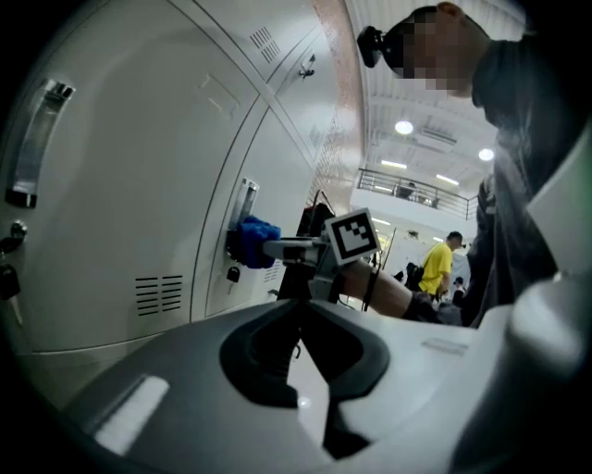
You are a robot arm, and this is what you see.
Looking at point [177, 233] and point [215, 304], the one further back is point [215, 304].
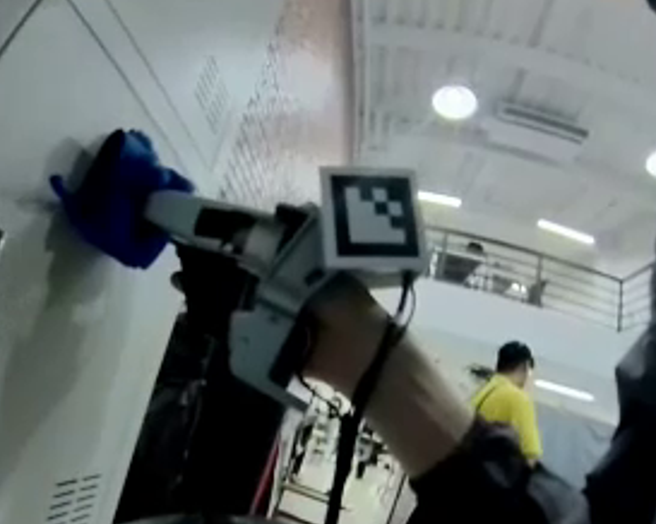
Looking at point [49, 330] and point [474, 159], the one further back is point [474, 159].
